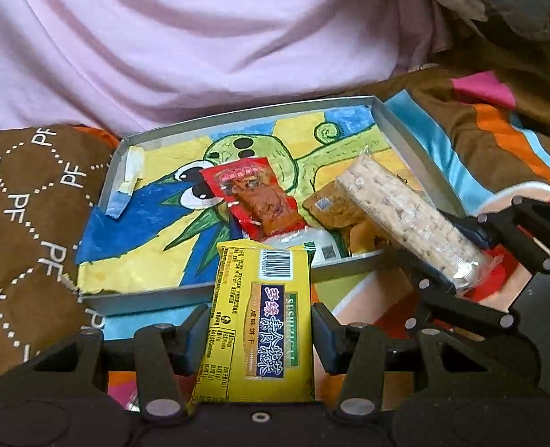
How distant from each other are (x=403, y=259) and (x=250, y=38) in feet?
1.287

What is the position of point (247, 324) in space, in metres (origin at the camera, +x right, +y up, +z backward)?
(-0.012, -0.044, -0.140)

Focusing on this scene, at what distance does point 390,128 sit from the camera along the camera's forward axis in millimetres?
397

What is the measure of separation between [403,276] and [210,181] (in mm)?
211

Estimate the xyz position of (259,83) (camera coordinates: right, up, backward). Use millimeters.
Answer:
(-21, 203, -451)

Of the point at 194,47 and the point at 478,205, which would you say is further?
the point at 194,47

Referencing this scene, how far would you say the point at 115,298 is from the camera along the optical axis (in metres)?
0.255

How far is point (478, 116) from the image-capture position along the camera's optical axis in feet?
1.170

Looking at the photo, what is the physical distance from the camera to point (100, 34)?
0.368 meters

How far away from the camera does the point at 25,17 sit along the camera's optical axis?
292 mm

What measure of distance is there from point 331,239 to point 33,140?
1.115 ft

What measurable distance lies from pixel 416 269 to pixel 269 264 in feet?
0.324

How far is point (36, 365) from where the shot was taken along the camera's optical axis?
0.063 m

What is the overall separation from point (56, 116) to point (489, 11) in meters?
0.647

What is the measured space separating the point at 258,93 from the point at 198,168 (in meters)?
0.147

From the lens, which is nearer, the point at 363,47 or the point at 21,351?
the point at 21,351

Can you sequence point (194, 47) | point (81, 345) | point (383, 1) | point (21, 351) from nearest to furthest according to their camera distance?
1. point (81, 345)
2. point (21, 351)
3. point (194, 47)
4. point (383, 1)

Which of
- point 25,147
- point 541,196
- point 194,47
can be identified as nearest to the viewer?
point 541,196

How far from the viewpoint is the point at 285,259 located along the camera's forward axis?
0.173 meters

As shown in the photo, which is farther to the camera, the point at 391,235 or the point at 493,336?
the point at 391,235

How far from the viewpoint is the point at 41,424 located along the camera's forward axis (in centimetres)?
4.3

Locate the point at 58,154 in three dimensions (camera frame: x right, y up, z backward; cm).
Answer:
(-24.0, 7.9, -30.7)

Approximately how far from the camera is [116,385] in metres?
0.226
